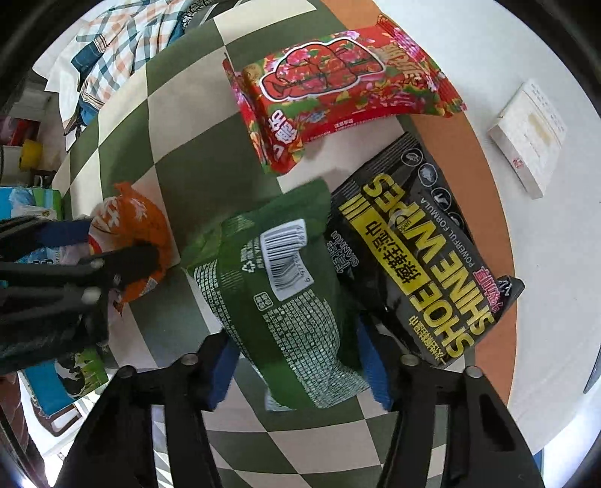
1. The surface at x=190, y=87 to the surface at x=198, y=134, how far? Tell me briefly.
Around 4.6 cm.
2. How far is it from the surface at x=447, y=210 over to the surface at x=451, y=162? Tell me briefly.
Best guess: 3.5 cm.
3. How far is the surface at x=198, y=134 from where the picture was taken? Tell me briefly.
Depth: 12.6 cm.
